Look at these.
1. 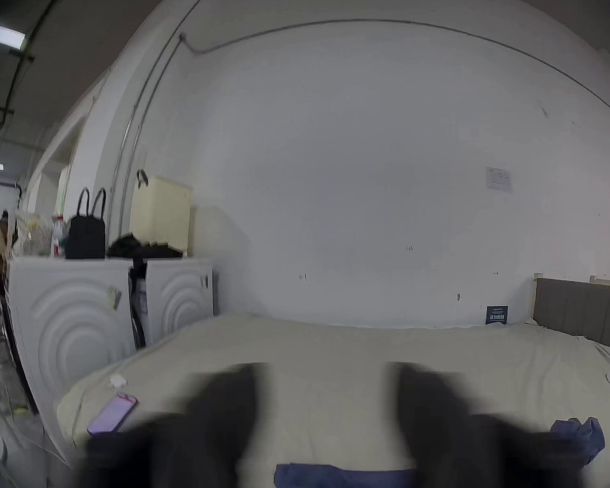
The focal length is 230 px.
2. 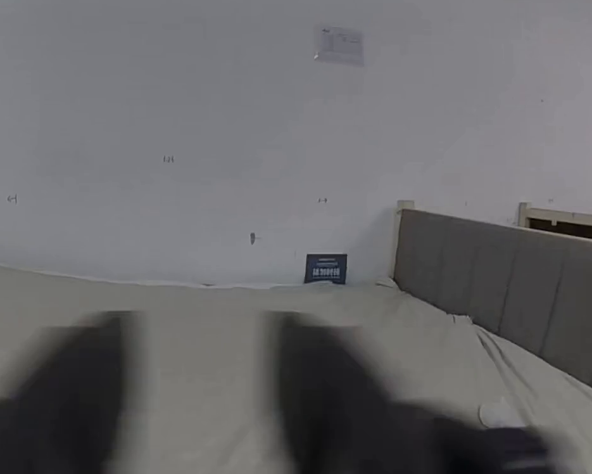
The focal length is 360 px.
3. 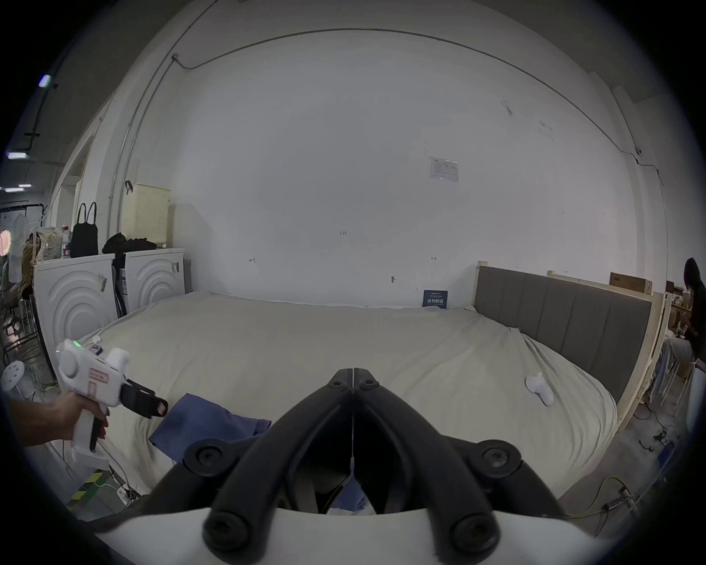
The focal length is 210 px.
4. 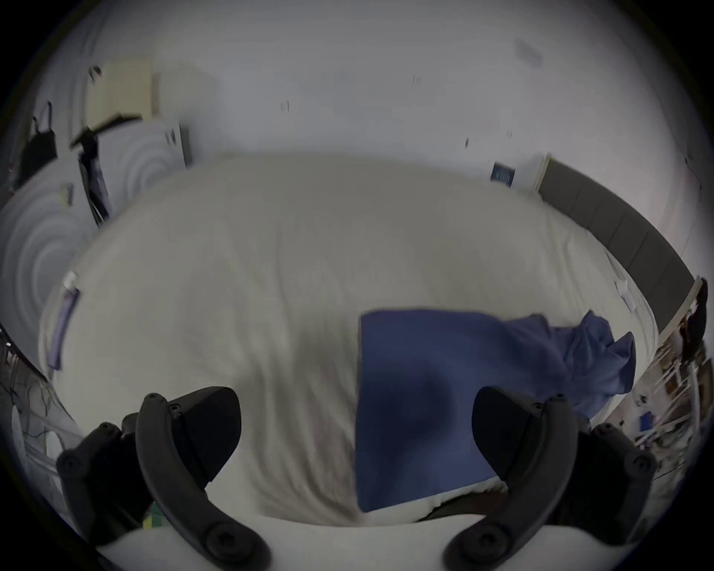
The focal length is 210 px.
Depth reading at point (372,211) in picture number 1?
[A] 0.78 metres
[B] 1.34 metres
B
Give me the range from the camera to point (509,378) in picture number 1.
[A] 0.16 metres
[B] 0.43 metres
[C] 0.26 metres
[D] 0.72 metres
B
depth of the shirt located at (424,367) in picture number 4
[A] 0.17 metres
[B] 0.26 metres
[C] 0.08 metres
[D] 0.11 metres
A
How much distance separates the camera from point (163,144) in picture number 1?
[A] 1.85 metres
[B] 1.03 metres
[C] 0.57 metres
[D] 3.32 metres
A
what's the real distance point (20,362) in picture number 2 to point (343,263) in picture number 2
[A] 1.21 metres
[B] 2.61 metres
A
